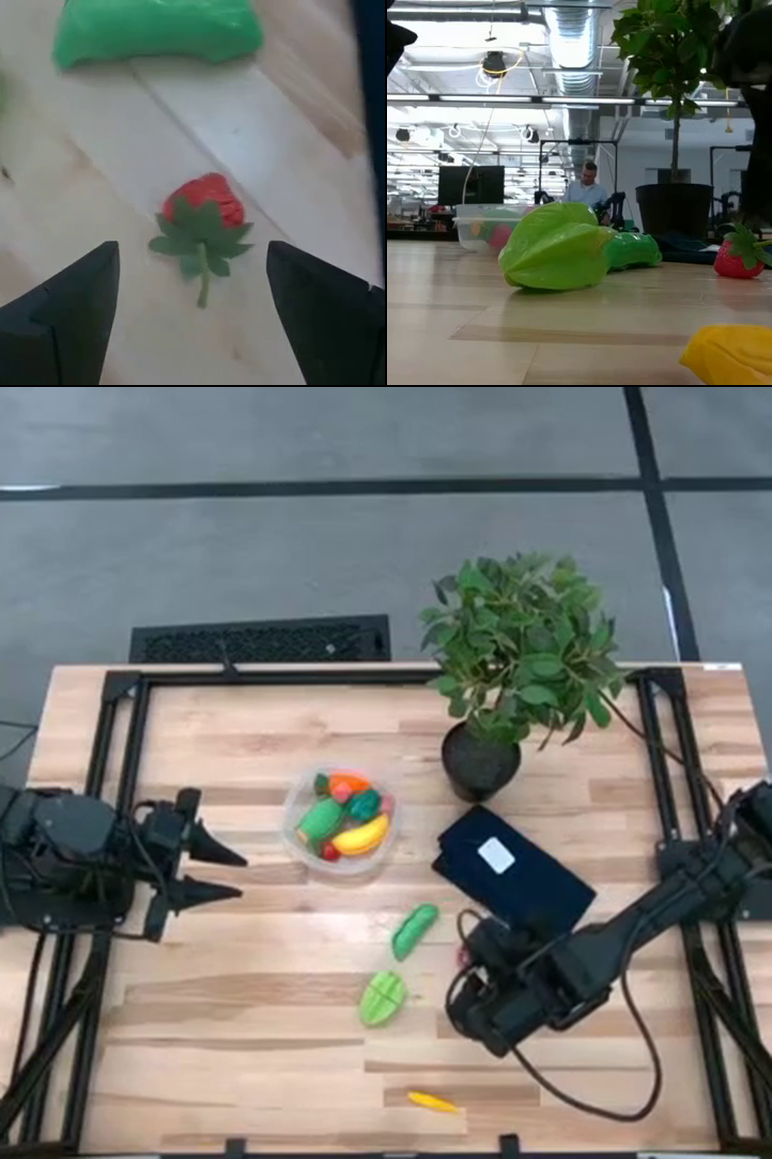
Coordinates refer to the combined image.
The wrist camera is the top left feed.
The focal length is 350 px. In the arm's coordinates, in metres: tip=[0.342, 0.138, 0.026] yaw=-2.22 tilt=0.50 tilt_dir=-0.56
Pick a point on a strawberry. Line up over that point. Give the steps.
Strawberry: pixel (201, 223)
Going straight down, the gripper lands at: (192, 252)
Gap right in the image ≈ 0.003 m
Gap up in the image ≈ 0.010 m
Image right, in the arm's axes = (cos(yaw), sin(yaw)) = (cos(-2.22), sin(-2.22)) = (-0.605, -0.797)
Image up, in the arm's axes = (-sin(yaw), cos(yaw)) = (0.797, -0.605)
Move = gap right * image right + gap up * image up = 0.003 * (-0.605, -0.797) + 0.010 * (0.797, -0.605) = (0.006, -0.008) m
Goal = tip + move = (0.342, 0.138) + (0.006, -0.008) = (0.348, 0.130) m
Distance to move = sqrt(0.006^2 + (-0.008)^2) = 0.010 m
Lined up before the move (within 0.02 m)? 0.010 < 0.02, so yes
